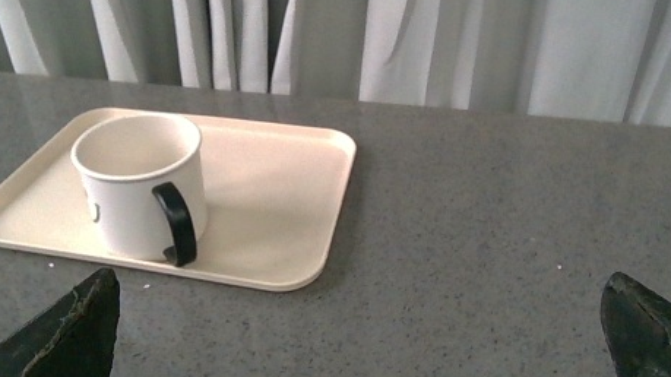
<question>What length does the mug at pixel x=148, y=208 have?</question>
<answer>0.115 meters.</answer>
